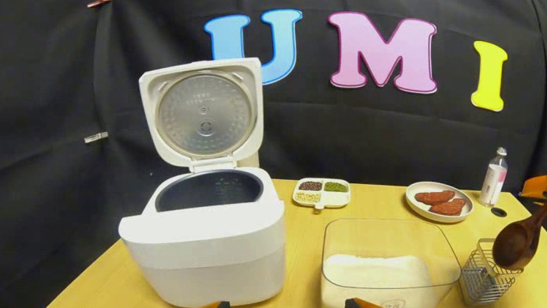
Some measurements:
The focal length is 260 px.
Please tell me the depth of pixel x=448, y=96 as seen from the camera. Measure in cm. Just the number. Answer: 65.9
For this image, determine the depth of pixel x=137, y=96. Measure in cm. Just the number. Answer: 86.4
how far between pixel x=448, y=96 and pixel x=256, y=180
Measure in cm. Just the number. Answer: 68.5
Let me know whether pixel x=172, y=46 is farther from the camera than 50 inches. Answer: no
